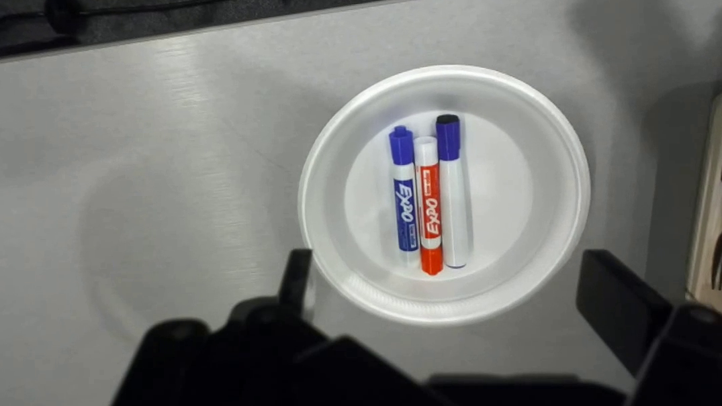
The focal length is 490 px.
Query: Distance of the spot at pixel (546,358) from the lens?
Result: about 48.6 cm
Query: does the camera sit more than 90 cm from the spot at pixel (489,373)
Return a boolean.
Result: false
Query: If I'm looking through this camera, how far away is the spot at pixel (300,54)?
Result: about 35.9 cm
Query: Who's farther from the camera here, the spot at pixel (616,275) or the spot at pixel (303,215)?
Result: the spot at pixel (303,215)
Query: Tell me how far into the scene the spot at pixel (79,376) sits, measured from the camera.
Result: about 49.8 cm
